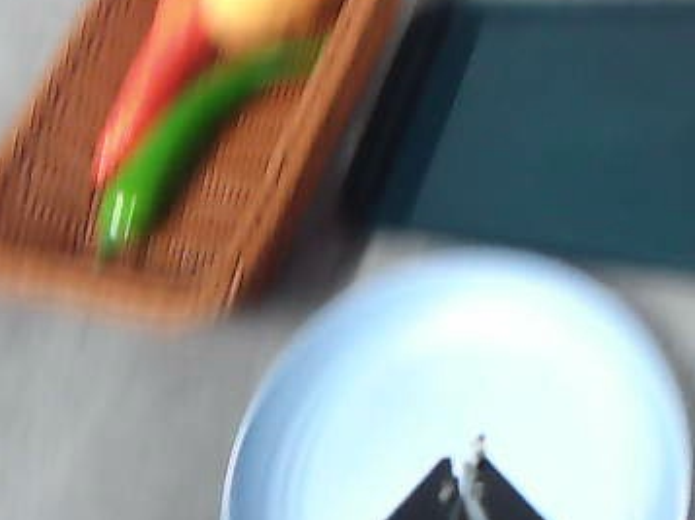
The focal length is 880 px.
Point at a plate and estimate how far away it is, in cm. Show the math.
Pixel: (497, 343)
Edges: (235, 451), (685, 421)
Size in pixels = sqrt((685 - 235)^2 + (451 - 421)^2) = 451 px
Actual size: about 20.0 cm
Depth = focal length * actual size / size in pixels = 880 * 20.0 / 451 = 39.0 cm
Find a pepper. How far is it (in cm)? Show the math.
Pixel: (150, 176)
Edges: (95, 234), (284, 43)
Size in pixels = sqrt((284 - 95)^2 + (234 - 43)^2) = 269 px
Actual size: about 14.8 cm
Depth = focal length * actual size / size in pixels = 880 * 14.8 / 269 = 48.4 cm
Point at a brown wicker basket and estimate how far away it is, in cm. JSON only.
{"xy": [26, 224], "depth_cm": 49.1}
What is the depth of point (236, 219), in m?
0.47
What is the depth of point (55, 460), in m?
0.45
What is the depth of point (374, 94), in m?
0.48
